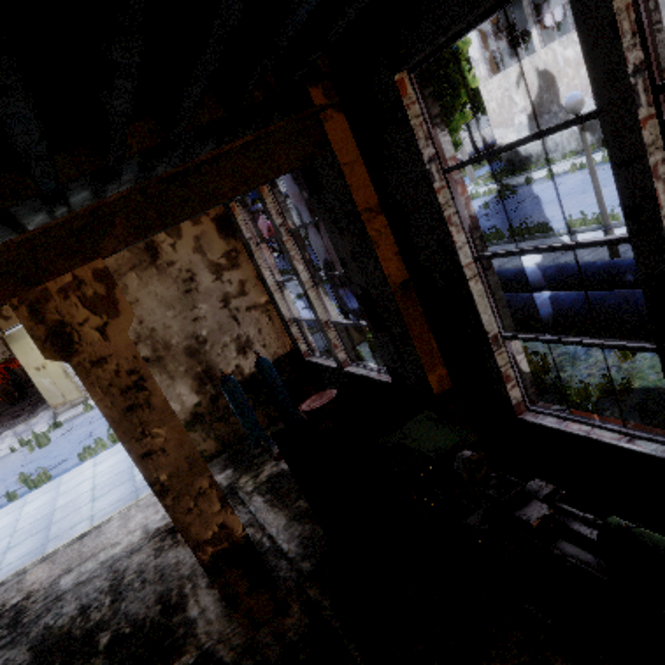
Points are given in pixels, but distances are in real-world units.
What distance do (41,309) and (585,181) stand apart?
22357 millimetres

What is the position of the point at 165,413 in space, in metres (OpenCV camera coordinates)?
(-1.53, 0.77, 5.13)

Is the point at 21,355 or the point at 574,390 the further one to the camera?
the point at 21,355

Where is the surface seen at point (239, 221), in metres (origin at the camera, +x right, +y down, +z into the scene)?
(-1.69, -1.92, 10.62)

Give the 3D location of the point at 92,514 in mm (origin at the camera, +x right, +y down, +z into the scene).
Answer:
(-5080, 3902, 11478)

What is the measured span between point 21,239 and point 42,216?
6.30 feet

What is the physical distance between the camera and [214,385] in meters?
11.0

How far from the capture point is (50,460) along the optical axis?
1822cm

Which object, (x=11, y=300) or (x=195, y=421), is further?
(x=195, y=421)

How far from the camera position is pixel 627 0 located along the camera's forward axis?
3.00m

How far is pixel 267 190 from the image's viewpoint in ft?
28.8

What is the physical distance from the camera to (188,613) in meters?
6.39

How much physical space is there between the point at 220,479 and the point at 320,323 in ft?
11.2

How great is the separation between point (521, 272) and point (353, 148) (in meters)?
4.91

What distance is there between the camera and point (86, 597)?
789cm

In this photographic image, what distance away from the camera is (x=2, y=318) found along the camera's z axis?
963cm

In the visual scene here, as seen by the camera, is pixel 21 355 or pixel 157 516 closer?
pixel 157 516

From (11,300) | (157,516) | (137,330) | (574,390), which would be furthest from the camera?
(137,330)

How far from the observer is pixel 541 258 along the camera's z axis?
14837 millimetres

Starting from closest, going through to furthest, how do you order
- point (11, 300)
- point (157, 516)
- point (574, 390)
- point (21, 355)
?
point (11, 300) → point (574, 390) → point (157, 516) → point (21, 355)

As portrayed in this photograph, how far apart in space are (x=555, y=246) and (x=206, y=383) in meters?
8.07

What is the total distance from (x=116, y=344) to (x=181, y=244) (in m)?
6.02

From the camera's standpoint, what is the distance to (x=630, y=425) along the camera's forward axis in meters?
4.45
